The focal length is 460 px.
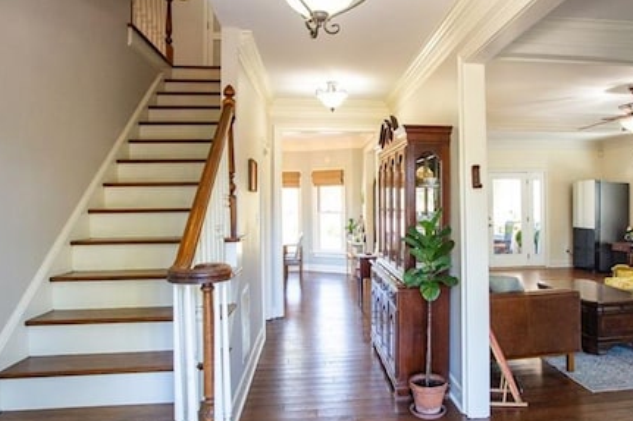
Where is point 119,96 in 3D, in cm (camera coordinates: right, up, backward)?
(-162, 95, -414)

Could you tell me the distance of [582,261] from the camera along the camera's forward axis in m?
9.10

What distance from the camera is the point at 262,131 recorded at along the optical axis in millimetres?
5225

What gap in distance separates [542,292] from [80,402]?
11.2 feet

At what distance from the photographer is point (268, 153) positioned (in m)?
5.85

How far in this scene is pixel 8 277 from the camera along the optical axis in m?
2.63

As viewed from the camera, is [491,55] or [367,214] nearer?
[491,55]

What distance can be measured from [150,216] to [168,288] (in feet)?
2.45

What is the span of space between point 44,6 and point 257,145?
2.15m

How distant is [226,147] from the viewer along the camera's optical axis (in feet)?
10.0

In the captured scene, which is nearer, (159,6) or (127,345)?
(127,345)

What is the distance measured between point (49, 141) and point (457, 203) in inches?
105

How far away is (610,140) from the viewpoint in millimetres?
9121

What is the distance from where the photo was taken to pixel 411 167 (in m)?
3.48

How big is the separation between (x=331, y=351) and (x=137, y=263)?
85.3 inches

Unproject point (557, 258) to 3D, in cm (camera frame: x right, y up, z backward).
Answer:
(540, -108, -967)

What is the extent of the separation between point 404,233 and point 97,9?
285cm

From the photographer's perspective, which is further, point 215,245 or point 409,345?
point 409,345

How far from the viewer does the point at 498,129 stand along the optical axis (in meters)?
7.15

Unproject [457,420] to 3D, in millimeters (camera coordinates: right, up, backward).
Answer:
(973, -1450, -2996)

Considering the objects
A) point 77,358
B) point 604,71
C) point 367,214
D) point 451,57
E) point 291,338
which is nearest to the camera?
point 77,358

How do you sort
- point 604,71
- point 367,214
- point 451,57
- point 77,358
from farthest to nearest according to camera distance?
point 367,214
point 604,71
point 451,57
point 77,358

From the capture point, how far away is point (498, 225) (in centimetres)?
976
